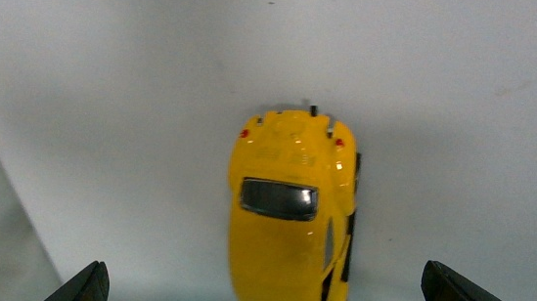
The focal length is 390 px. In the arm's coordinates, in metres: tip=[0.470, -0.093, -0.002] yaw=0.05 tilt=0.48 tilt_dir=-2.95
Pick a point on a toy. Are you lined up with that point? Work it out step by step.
Toy: pixel (292, 226)
Spot straight below the gripper: (293, 205)
Offset right in the picture ~ 0.001 m
Offset up in the picture ~ -0.007 m
Picture right, in the arm's axes = (cos(yaw), sin(yaw)) = (cos(0.05), sin(0.05)) = (0.999, 0.050)
Picture up, in the arm's axes = (-sin(yaw), cos(yaw)) = (-0.050, 0.999)
Move = offset right * picture right + offset up * picture up = 0.001 * (0.999, 0.050) + (-0.007) * (-0.050, 0.999) = (0.001, -0.007) m
Goal = tip + move = (0.470, -0.093) + (0.001, -0.007) = (0.471, -0.100) m
Length of the move = sqrt(0.001**2 + (-0.007)**2) = 0.007 m
Lined up (within 0.02 m)? 0.007 < 0.02, so yes
